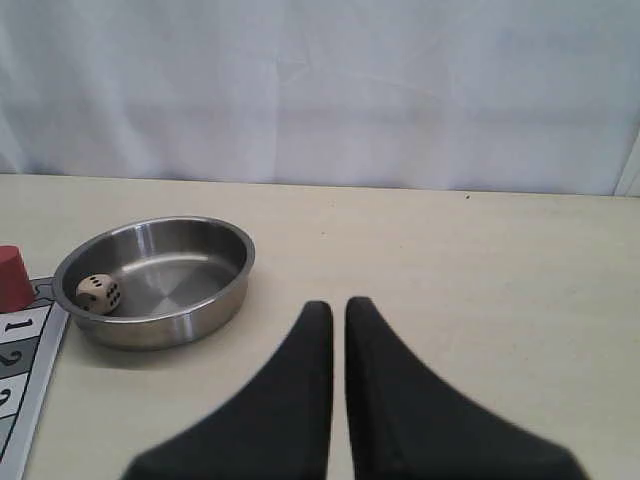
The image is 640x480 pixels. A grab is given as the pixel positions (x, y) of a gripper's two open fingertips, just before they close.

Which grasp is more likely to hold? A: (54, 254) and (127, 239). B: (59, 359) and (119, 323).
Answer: B

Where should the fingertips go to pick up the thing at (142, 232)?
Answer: [[46, 314], [133, 295]]

